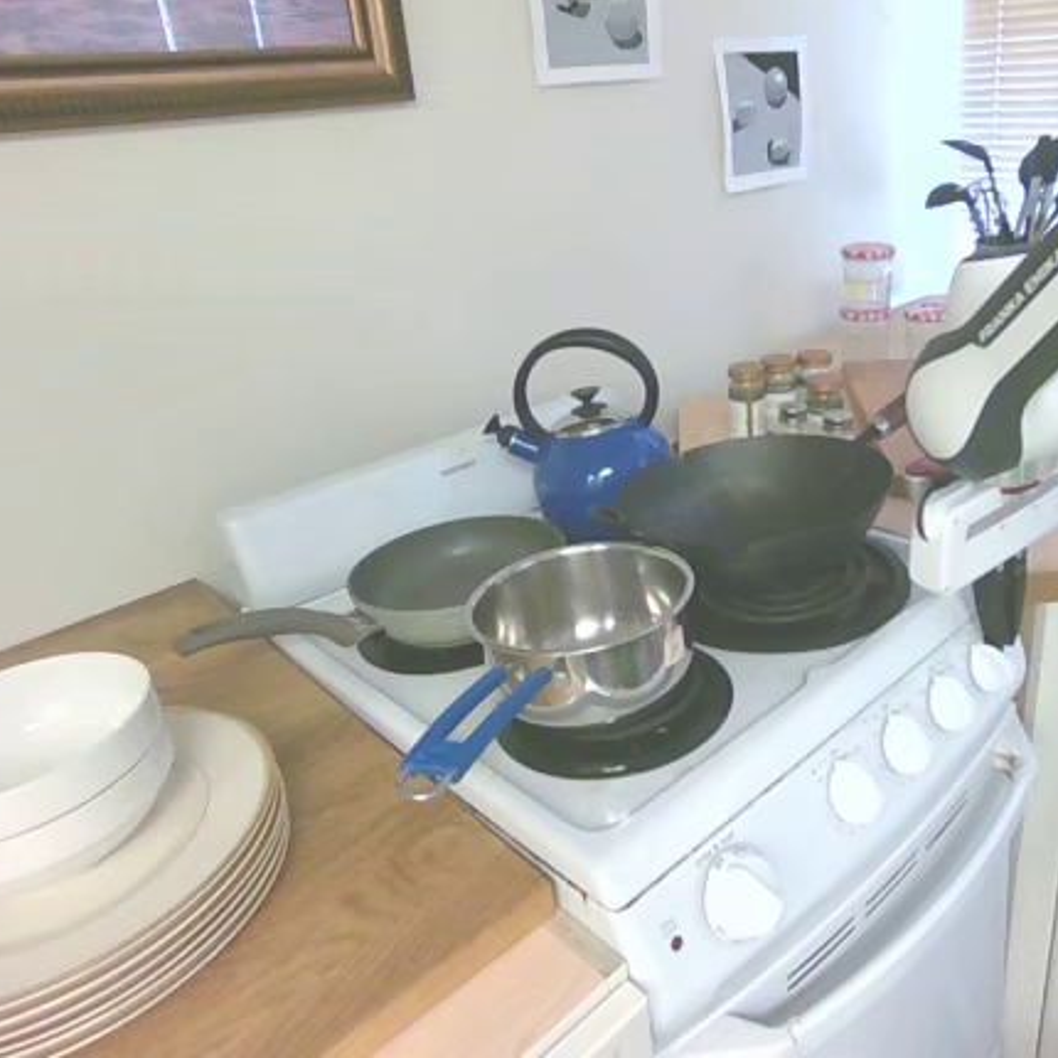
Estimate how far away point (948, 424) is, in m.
0.620
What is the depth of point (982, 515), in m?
0.762
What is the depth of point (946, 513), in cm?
73.5
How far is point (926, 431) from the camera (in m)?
0.640
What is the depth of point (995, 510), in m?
0.771
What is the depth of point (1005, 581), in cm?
81.3
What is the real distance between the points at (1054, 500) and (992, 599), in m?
0.098
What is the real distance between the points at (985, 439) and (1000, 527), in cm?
19.5
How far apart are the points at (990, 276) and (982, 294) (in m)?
0.013
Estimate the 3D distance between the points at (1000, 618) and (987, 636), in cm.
3.1
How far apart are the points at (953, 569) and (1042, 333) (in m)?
0.253
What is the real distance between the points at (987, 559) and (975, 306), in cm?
20.6
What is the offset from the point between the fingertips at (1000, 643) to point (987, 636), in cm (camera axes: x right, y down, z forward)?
-1.2, -0.7, -0.3
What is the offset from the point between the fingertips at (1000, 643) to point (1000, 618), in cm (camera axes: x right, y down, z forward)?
-0.9, -2.6, -2.7
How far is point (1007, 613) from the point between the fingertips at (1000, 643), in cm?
3.9
